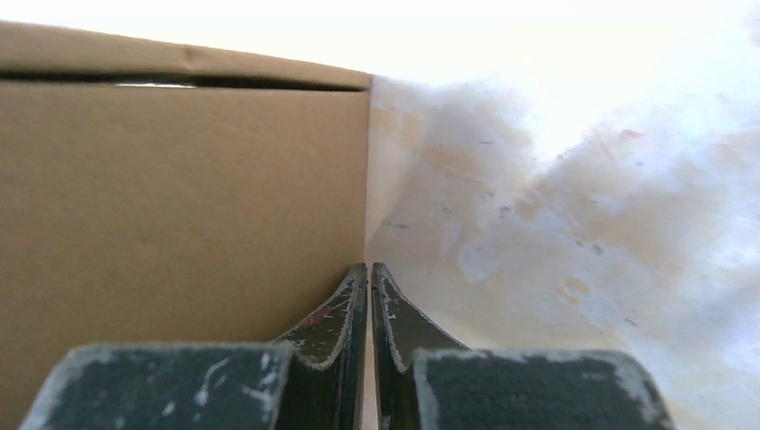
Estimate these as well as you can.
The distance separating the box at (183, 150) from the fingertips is 0.084 m.
